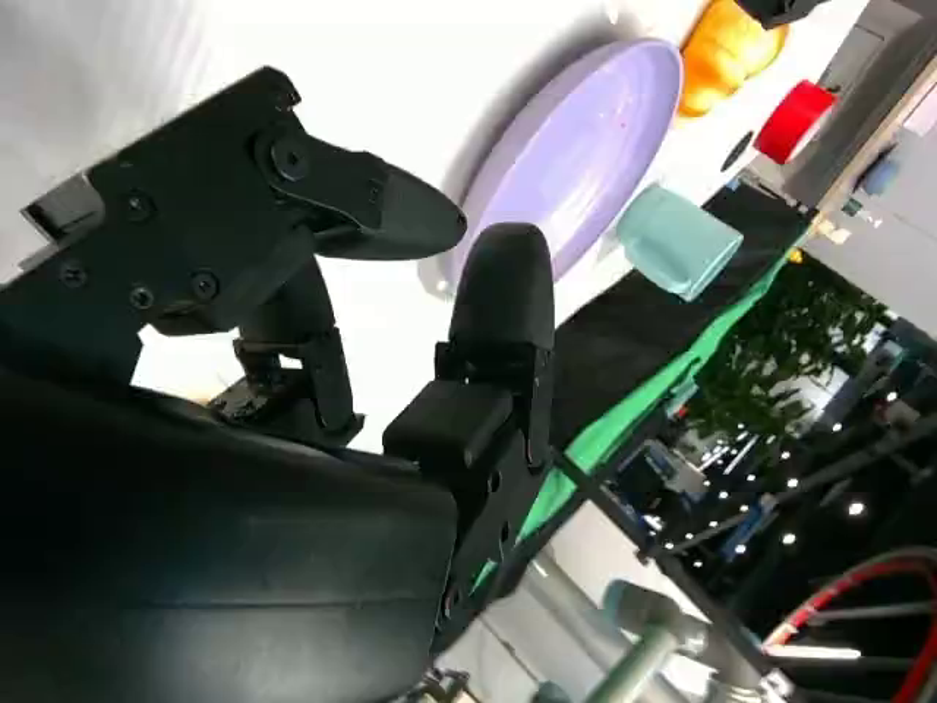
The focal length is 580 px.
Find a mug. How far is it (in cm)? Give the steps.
Location: (677, 242)
Opposite edges: (649, 279), (697, 207)
Apparent size = √((697 − 649)² + (279 − 207)²) = 87 px
Physical size ≈ 8.1 cm
Distance = focal length × physical size ÷ apparent size = 580 × 8.1 ÷ 87 = 54.0 cm
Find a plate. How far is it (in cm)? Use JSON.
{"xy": [586, 148], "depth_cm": 37.3}
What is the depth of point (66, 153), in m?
0.15
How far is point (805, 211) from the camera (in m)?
1.12
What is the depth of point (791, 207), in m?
1.13
